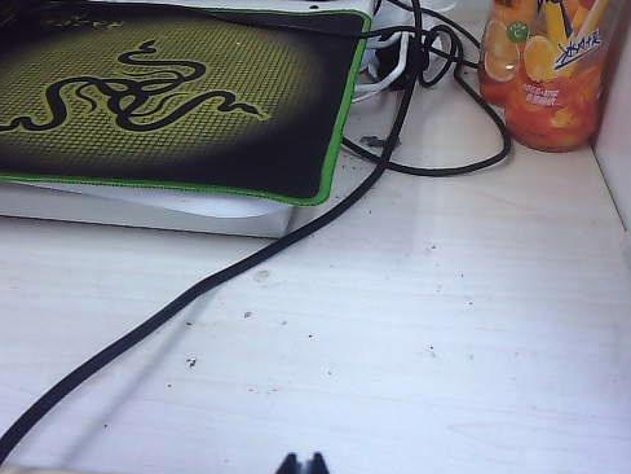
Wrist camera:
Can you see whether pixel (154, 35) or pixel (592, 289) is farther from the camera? pixel (154, 35)
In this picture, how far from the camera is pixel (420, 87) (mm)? 508 mm
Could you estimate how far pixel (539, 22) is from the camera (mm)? 386 mm
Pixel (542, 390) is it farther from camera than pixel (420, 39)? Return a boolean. false
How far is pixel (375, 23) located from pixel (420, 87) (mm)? 67 mm
